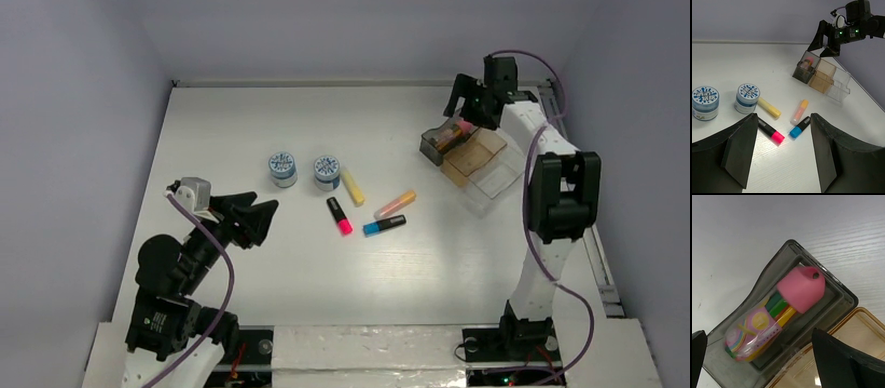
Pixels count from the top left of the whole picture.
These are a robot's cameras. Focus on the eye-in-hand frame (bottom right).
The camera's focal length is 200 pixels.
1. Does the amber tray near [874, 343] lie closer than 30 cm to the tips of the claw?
yes
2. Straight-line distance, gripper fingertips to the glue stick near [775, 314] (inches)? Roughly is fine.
That's about 2 in.
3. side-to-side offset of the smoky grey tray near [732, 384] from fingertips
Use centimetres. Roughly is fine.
For the smoky grey tray near [732, 384]: 3 cm to the left.
